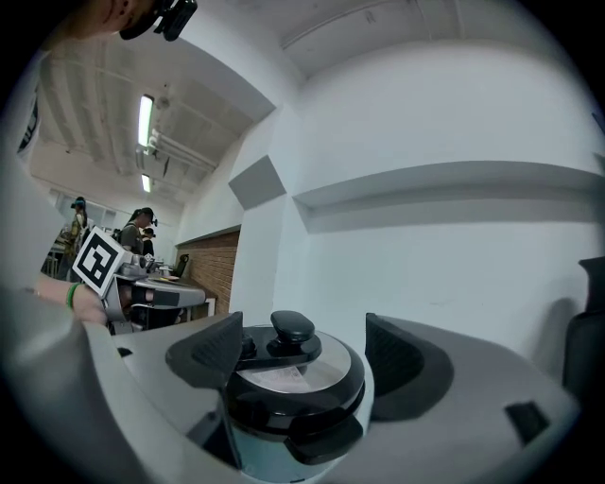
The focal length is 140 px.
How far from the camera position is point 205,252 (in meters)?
1.77

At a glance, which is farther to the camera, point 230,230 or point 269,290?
point 230,230

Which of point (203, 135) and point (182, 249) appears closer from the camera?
point (203, 135)

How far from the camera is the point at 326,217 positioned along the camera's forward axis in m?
0.71

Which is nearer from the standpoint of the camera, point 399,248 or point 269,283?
point 399,248

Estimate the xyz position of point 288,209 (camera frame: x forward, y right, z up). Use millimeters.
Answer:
(653, -59, 166)

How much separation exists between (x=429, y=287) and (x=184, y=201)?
18.000ft

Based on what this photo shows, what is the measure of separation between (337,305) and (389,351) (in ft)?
1.90

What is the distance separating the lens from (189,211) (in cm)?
286.5

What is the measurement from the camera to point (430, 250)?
0.41 meters

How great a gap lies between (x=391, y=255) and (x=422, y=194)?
0.916ft

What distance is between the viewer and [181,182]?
114.11 inches

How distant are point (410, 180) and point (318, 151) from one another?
424mm

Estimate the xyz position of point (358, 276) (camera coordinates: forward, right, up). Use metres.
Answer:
(0.556, 0.236, -0.130)

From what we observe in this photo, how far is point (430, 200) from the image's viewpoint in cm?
42.6

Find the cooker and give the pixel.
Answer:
[294, 402]

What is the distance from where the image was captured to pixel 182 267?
2.08m

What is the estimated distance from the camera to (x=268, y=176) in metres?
0.63
